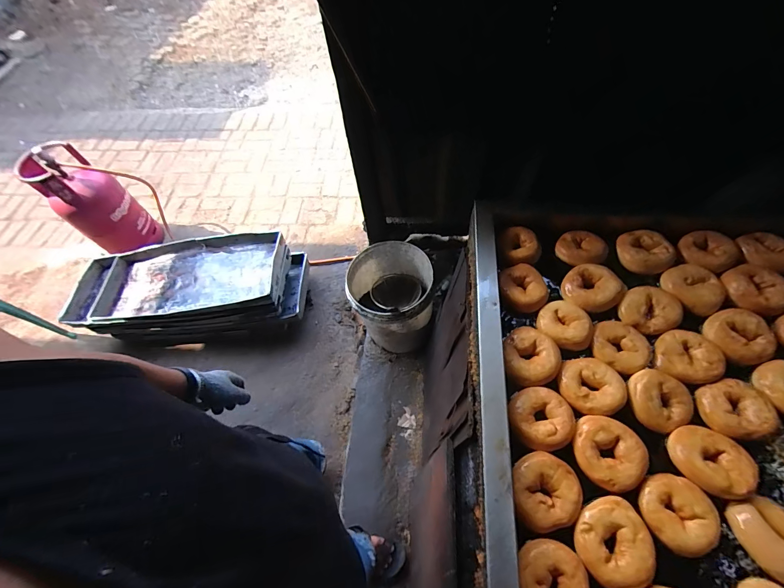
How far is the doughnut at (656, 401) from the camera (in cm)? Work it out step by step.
Endpoints: (629, 401), (693, 401)
Actual span ~ 10.9 cm
Span in pixels = 693 - 629 = 64 px
Focal length ~ 350 px
Distance = focal length * actual span / span in pixels = 350 * 10.9 / 64 = 59.6 cm
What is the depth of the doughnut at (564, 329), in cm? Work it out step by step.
Endpoints: (544, 306), (590, 345)
Actual span ~ 11.5 cm
Span in pixels = sqrt((590 - 544)**2 + (345 - 306)**2) = 60 px
Distance = focal length * actual span / span in pixels = 350 * 11.5 / 60 = 67.1 cm
